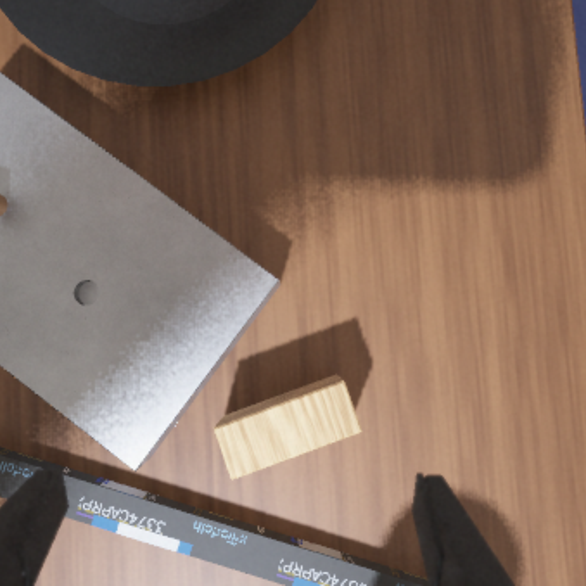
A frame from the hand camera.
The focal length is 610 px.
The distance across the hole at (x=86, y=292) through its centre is 1.1 centimeters.
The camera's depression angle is 86°.
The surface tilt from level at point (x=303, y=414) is 0°.
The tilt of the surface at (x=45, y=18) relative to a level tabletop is 25°.
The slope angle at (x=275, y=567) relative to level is 0°.
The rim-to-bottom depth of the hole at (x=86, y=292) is 0.6 centimeters.
